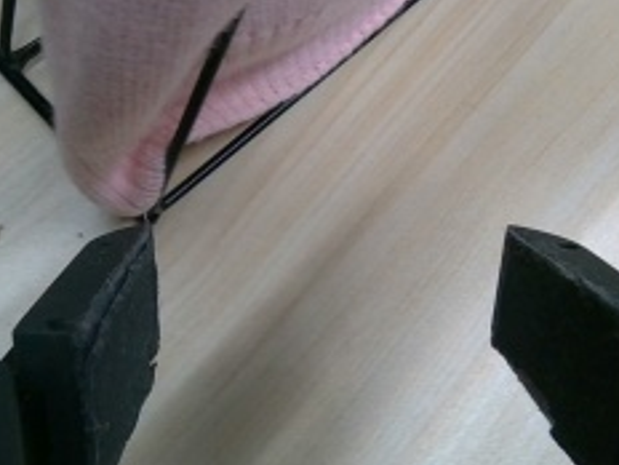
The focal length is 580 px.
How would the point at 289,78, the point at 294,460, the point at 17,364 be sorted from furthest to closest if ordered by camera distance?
the point at 289,78, the point at 294,460, the point at 17,364

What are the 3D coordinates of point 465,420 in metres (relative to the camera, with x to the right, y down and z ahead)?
(0.042, 0.051, 0.158)

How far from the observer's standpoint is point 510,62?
0.196 meters

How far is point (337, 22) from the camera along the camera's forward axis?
178mm

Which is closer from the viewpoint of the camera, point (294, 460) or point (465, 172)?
point (294, 460)

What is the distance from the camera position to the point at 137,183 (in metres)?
0.138

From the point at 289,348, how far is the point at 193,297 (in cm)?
3.0

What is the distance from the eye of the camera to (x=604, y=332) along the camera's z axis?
0.077 metres

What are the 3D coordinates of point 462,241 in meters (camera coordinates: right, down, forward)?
(0.045, 0.003, 0.174)

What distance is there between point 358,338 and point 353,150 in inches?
2.21

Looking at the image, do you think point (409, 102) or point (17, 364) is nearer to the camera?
point (17, 364)

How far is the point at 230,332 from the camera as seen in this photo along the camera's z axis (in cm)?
15.6

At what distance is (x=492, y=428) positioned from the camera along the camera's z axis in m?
0.159

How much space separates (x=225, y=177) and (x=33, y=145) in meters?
0.056

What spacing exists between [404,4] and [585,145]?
0.075 m

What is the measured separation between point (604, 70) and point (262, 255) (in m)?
0.133

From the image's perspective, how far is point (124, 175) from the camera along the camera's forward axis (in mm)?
133

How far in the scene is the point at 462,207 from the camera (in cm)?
17.7

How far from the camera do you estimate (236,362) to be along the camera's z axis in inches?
6.06

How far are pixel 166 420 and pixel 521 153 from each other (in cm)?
13.2

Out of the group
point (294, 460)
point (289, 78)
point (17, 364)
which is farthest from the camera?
point (289, 78)

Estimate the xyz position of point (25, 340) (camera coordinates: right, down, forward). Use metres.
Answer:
(-0.033, 0.013, 0.066)

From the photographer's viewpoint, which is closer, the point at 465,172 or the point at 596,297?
the point at 596,297
